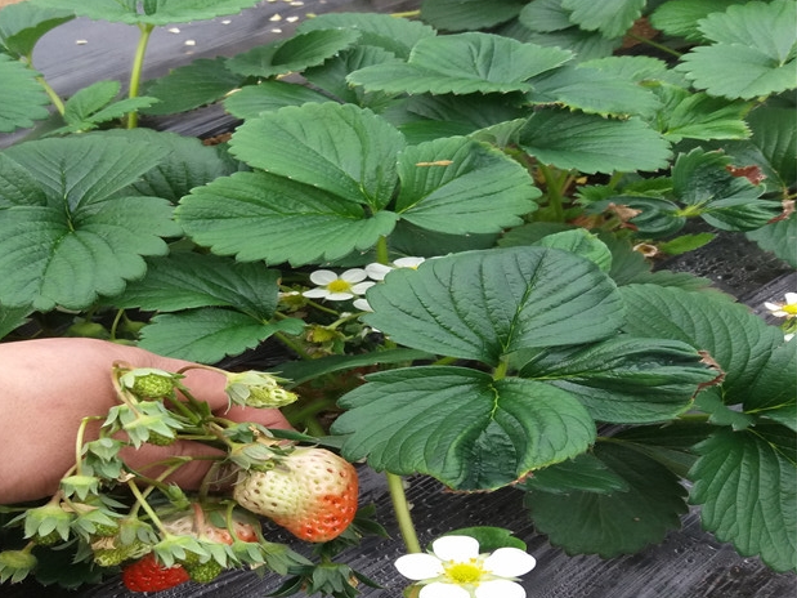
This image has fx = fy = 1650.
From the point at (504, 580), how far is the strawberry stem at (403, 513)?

75 mm

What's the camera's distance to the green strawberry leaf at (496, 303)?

449 mm

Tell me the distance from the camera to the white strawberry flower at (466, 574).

418 mm

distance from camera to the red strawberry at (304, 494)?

445 mm

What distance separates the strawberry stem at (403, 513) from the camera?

482 mm

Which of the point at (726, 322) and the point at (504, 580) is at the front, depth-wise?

the point at (504, 580)

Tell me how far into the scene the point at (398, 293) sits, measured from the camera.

457 mm

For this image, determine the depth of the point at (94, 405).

467 mm

